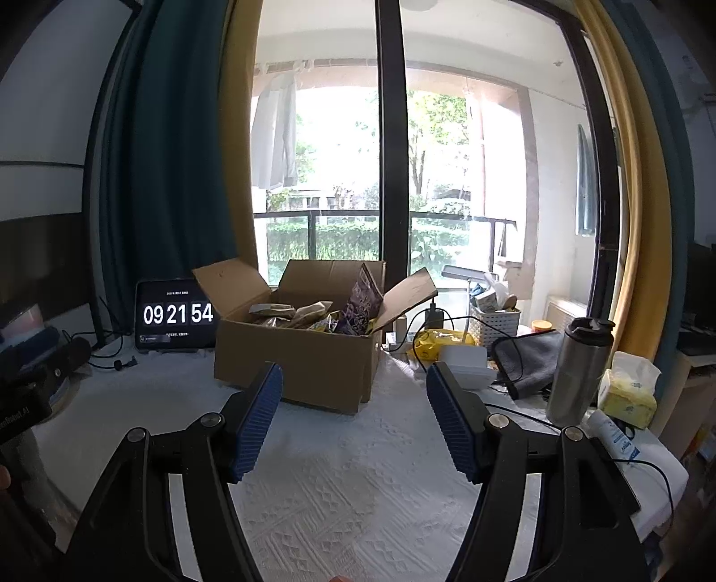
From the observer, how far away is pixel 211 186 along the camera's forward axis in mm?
531

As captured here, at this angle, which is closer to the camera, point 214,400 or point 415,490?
point 415,490

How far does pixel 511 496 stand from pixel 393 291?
1.767 ft

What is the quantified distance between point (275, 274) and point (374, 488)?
2.099 m

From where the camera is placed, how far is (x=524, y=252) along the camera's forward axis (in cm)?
192.8

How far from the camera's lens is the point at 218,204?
553 millimetres

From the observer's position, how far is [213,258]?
60.5 centimetres

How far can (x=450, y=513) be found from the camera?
0.214m

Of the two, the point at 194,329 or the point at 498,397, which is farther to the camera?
the point at 194,329

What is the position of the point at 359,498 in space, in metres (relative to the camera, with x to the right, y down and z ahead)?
(0.006, 0.234, 0.250)

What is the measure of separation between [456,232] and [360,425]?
6.498 feet

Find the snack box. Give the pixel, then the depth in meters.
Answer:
[296,358], 0.409 meters

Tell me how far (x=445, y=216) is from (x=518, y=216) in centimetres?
61.9

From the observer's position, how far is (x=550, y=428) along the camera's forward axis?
1.010 feet

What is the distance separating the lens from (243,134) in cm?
51.4

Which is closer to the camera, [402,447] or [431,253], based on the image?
[402,447]

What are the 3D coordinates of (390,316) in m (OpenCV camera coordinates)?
(0.055, 0.036, 0.416)

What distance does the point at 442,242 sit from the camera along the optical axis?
6.895ft
